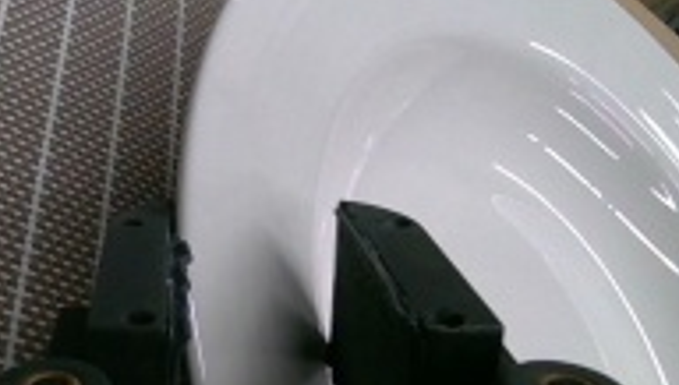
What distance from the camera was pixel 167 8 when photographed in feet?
0.545

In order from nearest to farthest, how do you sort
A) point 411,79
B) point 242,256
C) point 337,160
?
point 242,256 → point 337,160 → point 411,79

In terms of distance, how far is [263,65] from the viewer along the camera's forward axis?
11.2 centimetres

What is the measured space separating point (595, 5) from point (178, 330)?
17.3 cm

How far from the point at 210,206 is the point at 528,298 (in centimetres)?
12.3

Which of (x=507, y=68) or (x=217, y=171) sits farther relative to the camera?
(x=507, y=68)

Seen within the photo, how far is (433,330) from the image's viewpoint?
0.248 feet

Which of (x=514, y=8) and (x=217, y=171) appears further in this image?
(x=514, y=8)

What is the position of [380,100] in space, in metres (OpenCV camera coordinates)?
(0.008, -0.019, 0.167)

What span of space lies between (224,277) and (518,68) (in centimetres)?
12.7

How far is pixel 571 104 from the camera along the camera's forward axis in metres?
0.209

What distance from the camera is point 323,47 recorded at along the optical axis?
0.434 ft

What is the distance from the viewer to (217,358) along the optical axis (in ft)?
0.279

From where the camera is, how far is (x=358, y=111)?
6.16 inches

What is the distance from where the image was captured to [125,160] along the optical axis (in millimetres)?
139

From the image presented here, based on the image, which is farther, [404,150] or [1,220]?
[404,150]

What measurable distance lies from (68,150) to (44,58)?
19 mm

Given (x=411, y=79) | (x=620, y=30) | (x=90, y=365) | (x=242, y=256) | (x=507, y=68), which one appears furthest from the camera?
(x=620, y=30)

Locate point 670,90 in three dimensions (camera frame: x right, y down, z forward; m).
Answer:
(0.086, -0.027, 0.226)

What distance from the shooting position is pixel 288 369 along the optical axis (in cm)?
9.3

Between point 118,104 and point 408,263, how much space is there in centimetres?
7.9

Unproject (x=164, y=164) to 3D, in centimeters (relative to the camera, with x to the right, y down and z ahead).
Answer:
(-3.4, -0.5, 14.5)

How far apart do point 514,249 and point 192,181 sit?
12.5cm
